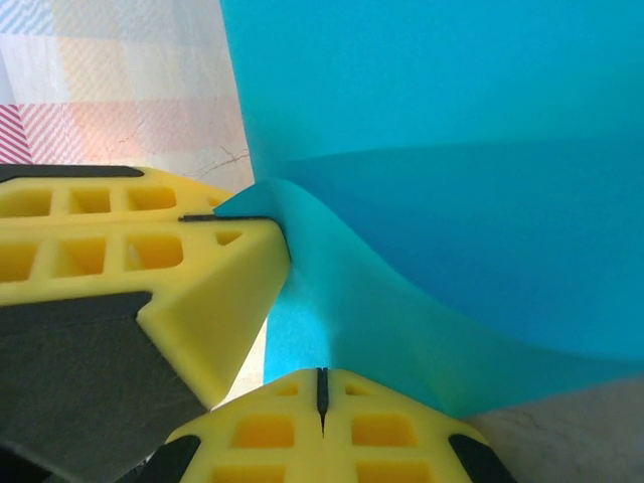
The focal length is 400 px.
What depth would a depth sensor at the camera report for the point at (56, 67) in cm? Roughly 25.6 centimeters from the viewpoint.
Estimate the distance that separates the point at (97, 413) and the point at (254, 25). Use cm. Close to 7.9 centimeters.
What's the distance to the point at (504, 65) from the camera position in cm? 4.7 centimeters, roughly.
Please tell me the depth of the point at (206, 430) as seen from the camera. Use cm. The camera is 6.5 centimeters from the point at (206, 430).
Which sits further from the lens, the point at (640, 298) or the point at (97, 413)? The point at (97, 413) is more distant.
